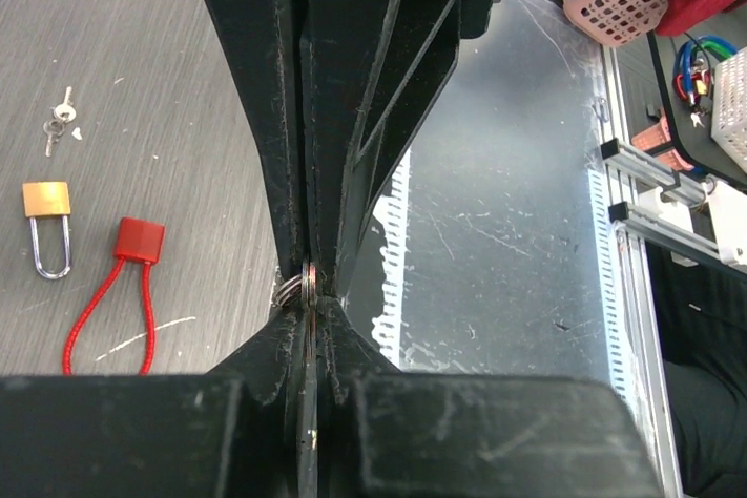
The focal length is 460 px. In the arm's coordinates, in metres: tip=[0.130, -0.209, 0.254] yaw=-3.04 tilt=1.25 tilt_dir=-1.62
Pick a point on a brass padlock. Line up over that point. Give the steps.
Brass padlock: at (46, 193)
Spot straight below the gripper: (181, 366)
Offset right in the picture ≈ -0.113 m
Offset up in the picture ≈ 0.118 m
Picture right, in the arm's axes = (cos(yaw), sin(yaw)) = (cos(-3.04), sin(-3.04)) = (-0.995, -0.101)
Picture up, in the arm's axes = (-sin(yaw), cos(yaw)) = (0.101, -0.995)
Move = offset right · picture right + offset up · picture up = -0.113 · (-0.995, -0.101) + 0.118 · (0.101, -0.995) = (0.124, -0.106) m
New position = tip + move = (0.130, -0.209) + (0.124, -0.106) = (0.254, -0.315) m
Length of the move = √(0.124² + (-0.106)²) = 0.163 m
Lined up to begin with (within 0.02 m)? 0.163 ≥ 0.02, so no
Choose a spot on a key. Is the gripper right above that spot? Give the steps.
Key: at (64, 113)
Spot straight below the gripper: (181, 366)
Offset right in the picture ≈ -0.115 m
Offset up in the picture ≈ 0.194 m
Picture right, in the arm's axes = (cos(yaw), sin(yaw)) = (cos(-3.04), sin(-3.04)) = (-0.995, -0.101)
Picture up, in the arm's axes = (-sin(yaw), cos(yaw)) = (0.101, -0.995)
Move = offset right · picture right + offset up · picture up = -0.115 · (-0.995, -0.101) + 0.194 · (0.101, -0.995) = (0.134, -0.181) m
New position = tip + move = (0.130, -0.209) + (0.134, -0.181) = (0.264, -0.390) m
Length of the move = √(0.134² + (-0.181)²) = 0.225 m
Lined up (within 0.02 m)? 0.225 ≥ 0.02, so no
